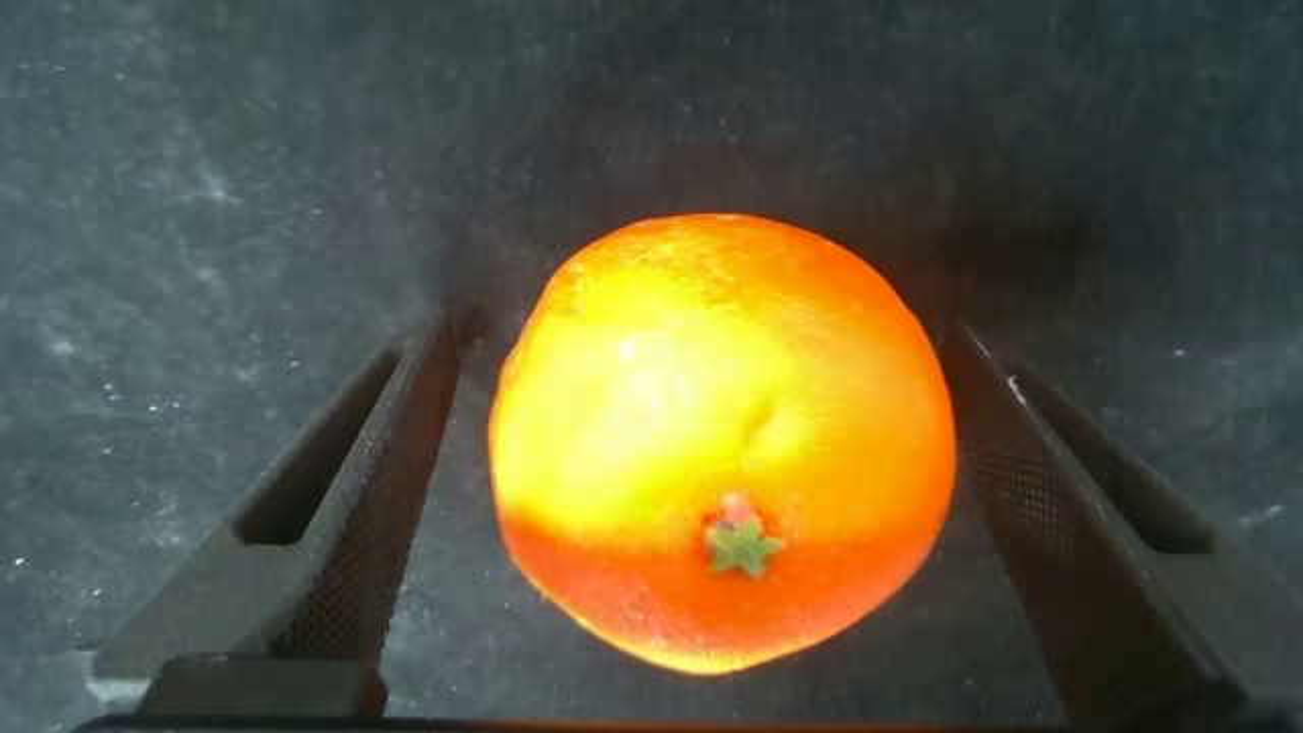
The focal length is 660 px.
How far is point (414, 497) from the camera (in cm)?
10.8
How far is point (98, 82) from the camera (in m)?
0.109
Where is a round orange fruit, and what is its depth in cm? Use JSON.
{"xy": [721, 424], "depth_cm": 8.2}
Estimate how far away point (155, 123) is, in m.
0.112
